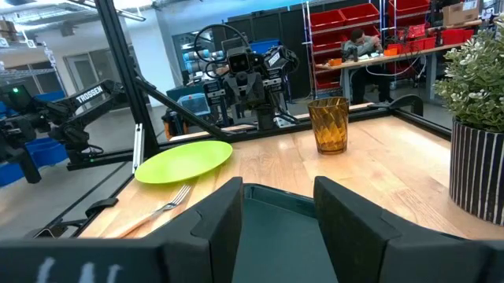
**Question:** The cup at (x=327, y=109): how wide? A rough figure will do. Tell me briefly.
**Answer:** About 71 millimeters, judging by the image.

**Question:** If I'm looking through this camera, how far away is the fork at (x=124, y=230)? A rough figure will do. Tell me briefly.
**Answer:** It's 397 millimeters away.

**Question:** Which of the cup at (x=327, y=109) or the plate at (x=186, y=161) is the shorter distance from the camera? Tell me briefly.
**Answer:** That would be the cup.

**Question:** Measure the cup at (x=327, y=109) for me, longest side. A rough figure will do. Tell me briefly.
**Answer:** Looks like 121 millimeters.

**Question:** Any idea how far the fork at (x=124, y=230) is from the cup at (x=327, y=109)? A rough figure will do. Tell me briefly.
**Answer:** roughly 418 millimeters

